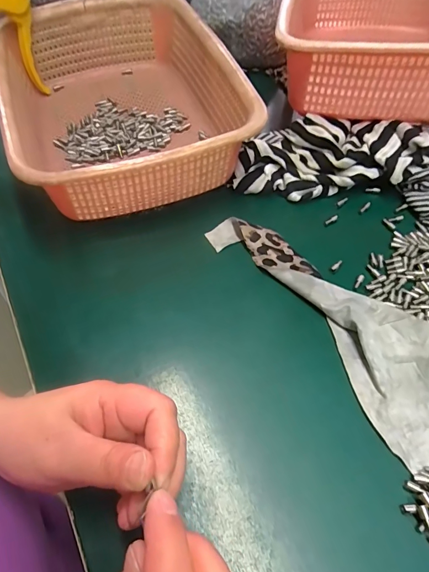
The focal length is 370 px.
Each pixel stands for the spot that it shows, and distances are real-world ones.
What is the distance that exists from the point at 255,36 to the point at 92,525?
1.734ft

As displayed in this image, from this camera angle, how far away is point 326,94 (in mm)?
378

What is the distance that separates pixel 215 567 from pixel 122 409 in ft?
0.27

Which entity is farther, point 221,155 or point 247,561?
point 221,155

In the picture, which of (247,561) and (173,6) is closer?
(247,561)

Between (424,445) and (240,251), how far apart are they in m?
0.20

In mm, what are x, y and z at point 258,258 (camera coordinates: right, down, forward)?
(36, -21, 328)

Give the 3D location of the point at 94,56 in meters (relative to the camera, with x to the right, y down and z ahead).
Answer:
(-0.154, -0.280, 0.473)

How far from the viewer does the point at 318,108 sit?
0.39 metres

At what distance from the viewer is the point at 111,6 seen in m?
0.45

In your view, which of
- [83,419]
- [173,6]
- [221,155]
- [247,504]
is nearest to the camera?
[83,419]

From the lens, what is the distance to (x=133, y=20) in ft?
1.52

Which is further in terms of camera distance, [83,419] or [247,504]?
[247,504]

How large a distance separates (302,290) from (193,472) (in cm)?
16.3

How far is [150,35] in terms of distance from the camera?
475mm

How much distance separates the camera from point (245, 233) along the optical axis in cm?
33.3

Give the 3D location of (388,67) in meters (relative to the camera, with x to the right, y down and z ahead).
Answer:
(0.145, -0.183, 0.348)

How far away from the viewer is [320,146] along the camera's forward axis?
38.4 centimetres

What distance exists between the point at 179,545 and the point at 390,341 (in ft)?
0.71

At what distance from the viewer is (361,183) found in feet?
1.24

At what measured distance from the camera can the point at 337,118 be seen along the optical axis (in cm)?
39.6

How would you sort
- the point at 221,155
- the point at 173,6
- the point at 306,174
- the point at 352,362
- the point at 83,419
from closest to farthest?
the point at 83,419 < the point at 352,362 < the point at 221,155 < the point at 306,174 < the point at 173,6
